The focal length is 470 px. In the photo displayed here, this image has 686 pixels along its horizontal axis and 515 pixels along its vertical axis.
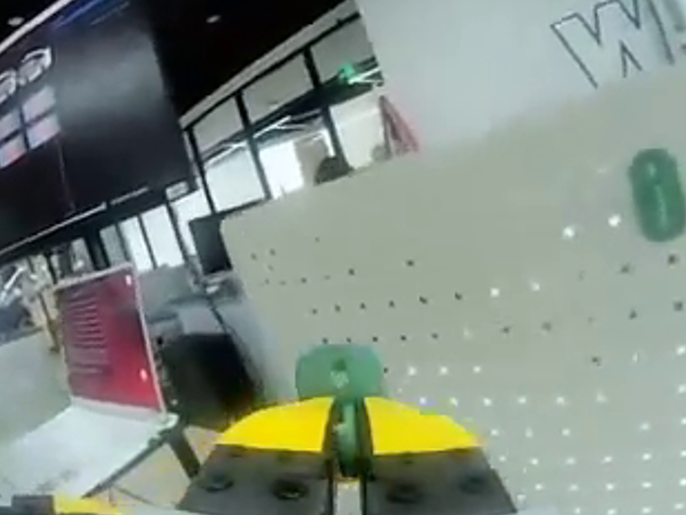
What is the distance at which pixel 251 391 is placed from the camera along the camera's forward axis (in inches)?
104.87

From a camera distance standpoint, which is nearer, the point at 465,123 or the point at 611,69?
the point at 611,69

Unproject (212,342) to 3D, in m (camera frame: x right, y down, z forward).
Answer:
(-0.746, 0.509, 2.622)

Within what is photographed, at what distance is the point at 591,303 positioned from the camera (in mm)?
226

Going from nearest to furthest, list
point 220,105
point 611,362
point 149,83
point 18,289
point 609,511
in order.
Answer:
1. point 611,362
2. point 609,511
3. point 149,83
4. point 18,289
5. point 220,105

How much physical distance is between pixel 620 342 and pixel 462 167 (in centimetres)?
13.3

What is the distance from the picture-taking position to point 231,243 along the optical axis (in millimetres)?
411

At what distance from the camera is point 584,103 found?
7.67 inches

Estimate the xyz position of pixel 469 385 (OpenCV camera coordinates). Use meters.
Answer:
(0.082, 0.086, 0.296)

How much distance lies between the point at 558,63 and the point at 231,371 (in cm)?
255.8

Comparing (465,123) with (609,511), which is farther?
(465,123)

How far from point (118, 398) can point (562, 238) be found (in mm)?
731

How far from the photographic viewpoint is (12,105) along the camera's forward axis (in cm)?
57.1

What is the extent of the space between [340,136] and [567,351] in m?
4.03

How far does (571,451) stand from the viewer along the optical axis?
261 mm

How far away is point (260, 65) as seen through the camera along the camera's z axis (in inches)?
170.65

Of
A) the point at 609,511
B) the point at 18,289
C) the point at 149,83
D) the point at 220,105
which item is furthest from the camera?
the point at 220,105

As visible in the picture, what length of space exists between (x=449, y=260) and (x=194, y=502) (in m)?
0.23

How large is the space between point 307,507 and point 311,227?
0.28 m

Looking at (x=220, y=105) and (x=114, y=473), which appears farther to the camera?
(x=220, y=105)

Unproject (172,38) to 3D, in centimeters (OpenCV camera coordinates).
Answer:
(-139.0, -171.5, 330.2)

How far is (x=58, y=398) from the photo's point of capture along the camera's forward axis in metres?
3.71

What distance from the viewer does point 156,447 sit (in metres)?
0.61
